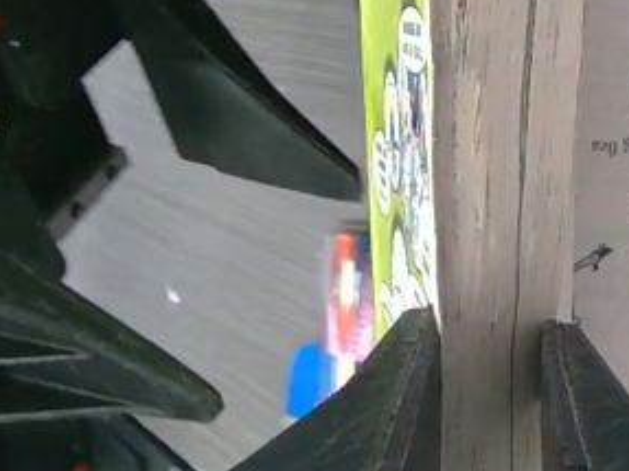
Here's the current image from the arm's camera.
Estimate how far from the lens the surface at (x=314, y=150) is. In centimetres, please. 31.9 cm from the camera.
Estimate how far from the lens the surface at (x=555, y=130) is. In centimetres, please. 13.7 cm from the camera.
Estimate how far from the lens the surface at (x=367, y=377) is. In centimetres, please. 11.4 cm from the camera.
